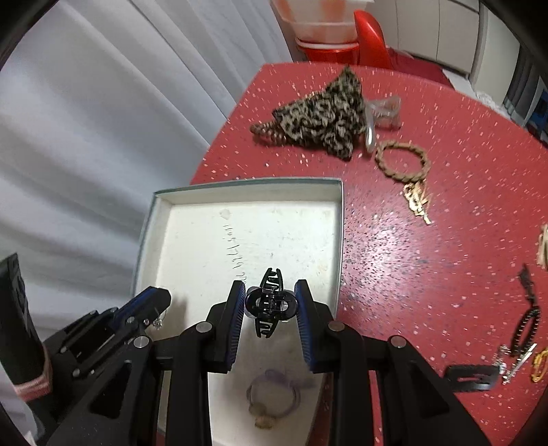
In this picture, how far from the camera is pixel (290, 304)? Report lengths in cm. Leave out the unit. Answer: 10.7
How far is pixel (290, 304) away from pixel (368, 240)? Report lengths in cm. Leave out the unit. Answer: 10.0
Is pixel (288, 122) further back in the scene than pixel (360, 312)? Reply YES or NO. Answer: YES
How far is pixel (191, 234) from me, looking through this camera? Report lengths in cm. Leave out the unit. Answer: 22.5
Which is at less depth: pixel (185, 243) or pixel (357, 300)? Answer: pixel (357, 300)
